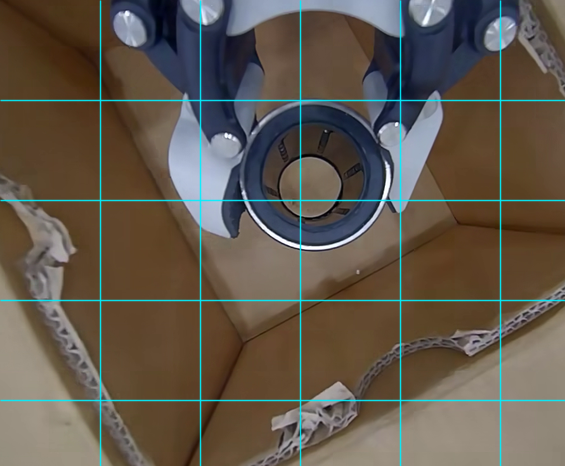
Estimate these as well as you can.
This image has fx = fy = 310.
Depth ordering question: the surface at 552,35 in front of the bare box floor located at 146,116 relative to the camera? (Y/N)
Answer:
Y
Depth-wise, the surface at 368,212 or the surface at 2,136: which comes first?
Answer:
surface at 368,212
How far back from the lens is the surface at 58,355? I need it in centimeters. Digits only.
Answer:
12.1
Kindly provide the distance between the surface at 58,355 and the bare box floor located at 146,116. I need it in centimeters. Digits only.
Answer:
21.0
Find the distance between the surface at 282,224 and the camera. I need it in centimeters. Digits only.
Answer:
10.5
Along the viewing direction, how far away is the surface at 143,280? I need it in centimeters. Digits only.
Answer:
18.6
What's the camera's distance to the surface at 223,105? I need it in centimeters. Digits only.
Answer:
7.4
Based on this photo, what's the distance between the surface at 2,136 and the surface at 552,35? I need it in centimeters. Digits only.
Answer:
23.8
